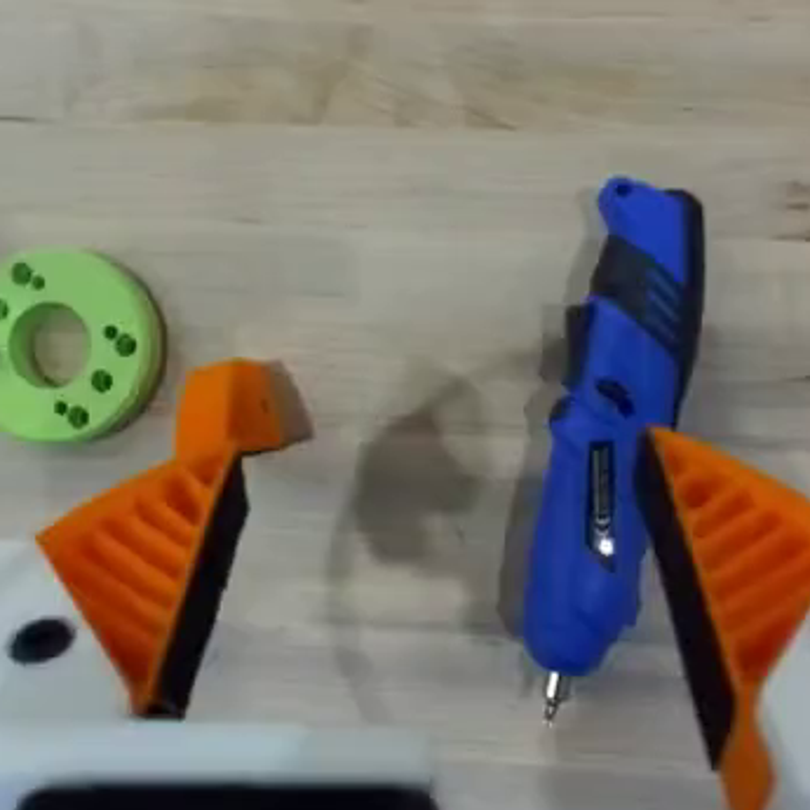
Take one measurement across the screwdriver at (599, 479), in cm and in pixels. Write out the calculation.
Physical size ≈ 21.9 cm
Opposite edges: (547, 712), (664, 192)
Size in the image = √((664 - 547)² + (712 - 192)²) = 533 px
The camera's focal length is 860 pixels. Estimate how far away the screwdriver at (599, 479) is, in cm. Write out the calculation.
Depth = focal length · physical size / size in the image = 860 · 21.9 / 533 = 35.3 cm
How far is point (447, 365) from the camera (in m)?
0.385
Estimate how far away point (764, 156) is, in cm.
37.5
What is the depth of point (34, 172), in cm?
40.0
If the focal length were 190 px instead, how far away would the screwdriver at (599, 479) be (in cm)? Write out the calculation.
Depth = focal length · physical size / size in the image = 190 · 21.9 / 533 = 7.8 cm
